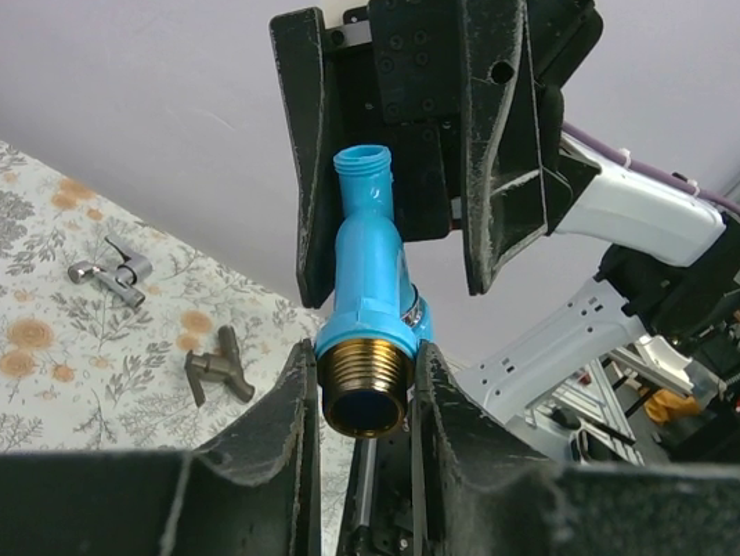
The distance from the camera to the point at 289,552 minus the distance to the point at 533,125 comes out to -15.0cm.
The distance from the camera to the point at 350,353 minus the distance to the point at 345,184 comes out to -5.7cm.
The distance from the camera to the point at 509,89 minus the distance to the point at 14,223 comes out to -44.8cm.
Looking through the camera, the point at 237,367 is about 62.5cm away.
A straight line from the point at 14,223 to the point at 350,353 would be 65.8cm long.
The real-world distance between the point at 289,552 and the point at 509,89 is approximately 16.9cm.
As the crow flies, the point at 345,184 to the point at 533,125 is 8.0cm.
